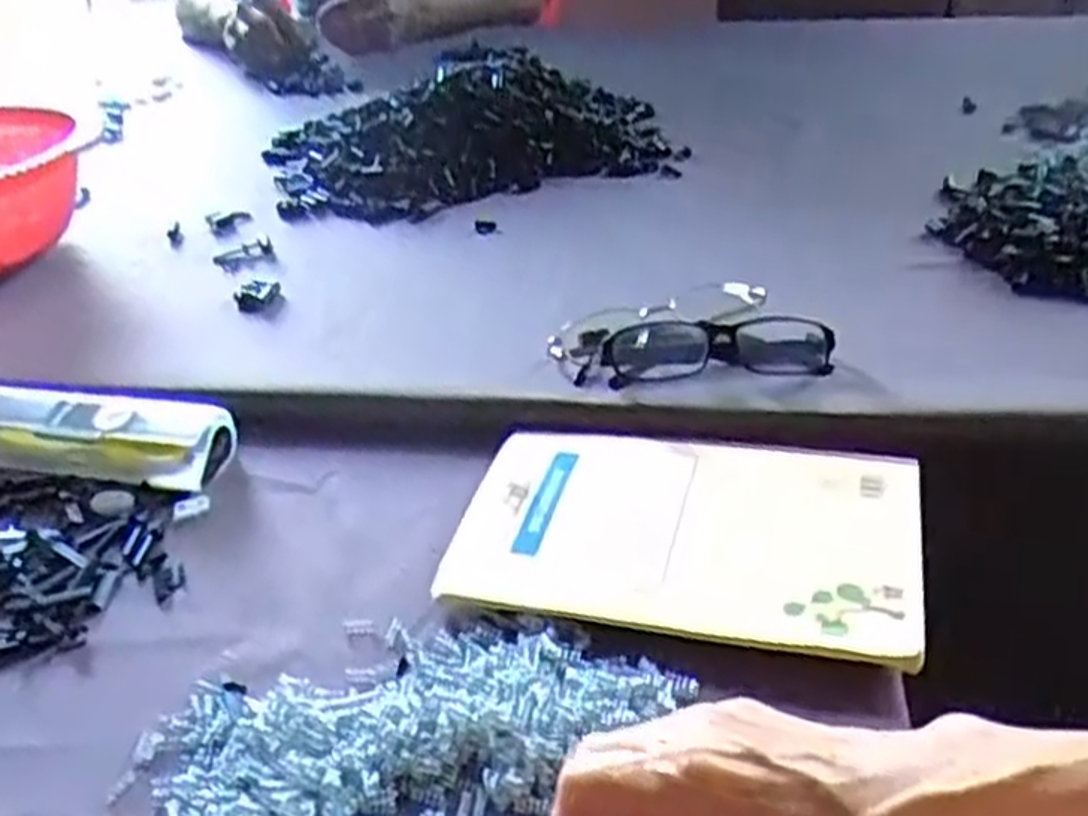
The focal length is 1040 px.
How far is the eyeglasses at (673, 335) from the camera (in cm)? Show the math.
Edge pixels: (546, 346), (833, 330)
Physical span ≈ 16.6 cm
Span in the image = sqrt((833 - 546)^2 + (346 - 330)^2) = 287 px
Depth = focal length * physical span / span in the image = 1040 * 16.6 / 287 = 60.2 cm
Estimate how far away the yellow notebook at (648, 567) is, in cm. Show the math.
Edge pixels: (470, 499), (923, 567)
Physical span ≈ 21.2 cm
Span in the image = sqrt((923 - 470)^2 + (567 - 499)^2) = 458 px
Depth = focal length * physical span / span in the image = 1040 * 21.2 / 458 = 48.1 cm
